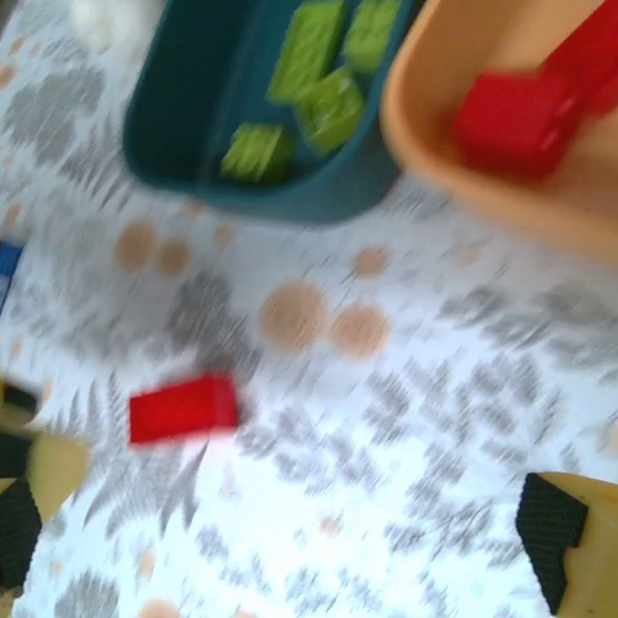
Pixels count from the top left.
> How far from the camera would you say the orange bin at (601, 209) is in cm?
21.5 cm
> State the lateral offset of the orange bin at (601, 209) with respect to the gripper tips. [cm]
14.2 cm right
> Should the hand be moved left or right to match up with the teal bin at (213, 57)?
Left
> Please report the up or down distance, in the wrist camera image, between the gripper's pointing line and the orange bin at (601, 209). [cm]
2.0 cm up
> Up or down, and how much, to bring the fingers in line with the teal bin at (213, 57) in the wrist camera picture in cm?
8.3 cm up
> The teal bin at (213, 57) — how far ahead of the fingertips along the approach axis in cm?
31.0 cm
